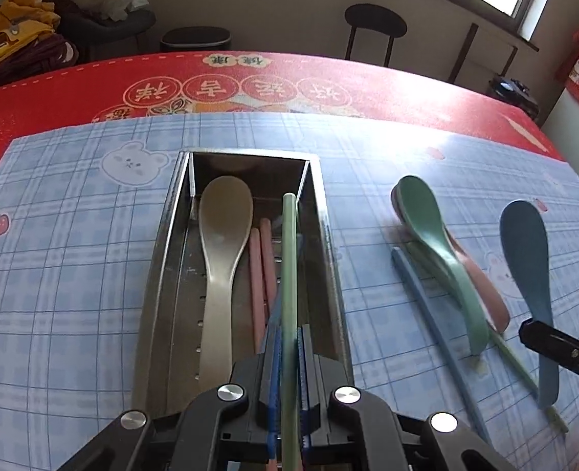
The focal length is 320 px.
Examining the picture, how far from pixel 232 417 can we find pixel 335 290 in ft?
0.31

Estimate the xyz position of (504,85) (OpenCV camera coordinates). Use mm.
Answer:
(939, -671, 1032)

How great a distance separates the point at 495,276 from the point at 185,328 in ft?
0.83

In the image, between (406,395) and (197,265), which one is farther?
(197,265)

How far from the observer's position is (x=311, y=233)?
192 millimetres

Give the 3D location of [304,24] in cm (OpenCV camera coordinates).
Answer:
(5.8, -80.2, 100.1)

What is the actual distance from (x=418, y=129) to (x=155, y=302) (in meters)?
0.37

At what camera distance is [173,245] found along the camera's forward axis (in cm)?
16.8

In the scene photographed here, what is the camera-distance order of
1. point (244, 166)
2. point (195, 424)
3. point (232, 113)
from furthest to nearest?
point (232, 113) → point (244, 166) → point (195, 424)

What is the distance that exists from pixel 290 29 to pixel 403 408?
1.23m

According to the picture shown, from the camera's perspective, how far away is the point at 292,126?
1.028 ft

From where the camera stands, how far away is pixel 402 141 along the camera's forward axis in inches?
13.32

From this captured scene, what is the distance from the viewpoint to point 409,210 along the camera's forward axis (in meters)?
0.23

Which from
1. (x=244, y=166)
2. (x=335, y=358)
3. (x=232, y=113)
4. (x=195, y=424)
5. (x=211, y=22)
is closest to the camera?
(x=195, y=424)

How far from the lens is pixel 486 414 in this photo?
15.7cm

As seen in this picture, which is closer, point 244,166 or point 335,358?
point 335,358

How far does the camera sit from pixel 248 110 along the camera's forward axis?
0.32m

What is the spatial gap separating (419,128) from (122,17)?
854 millimetres

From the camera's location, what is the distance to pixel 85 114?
0.932 feet

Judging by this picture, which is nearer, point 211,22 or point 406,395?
point 406,395

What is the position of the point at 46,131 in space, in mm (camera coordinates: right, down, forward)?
(-270, -121, 261)

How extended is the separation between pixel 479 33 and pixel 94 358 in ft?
5.69

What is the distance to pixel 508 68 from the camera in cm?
122.6
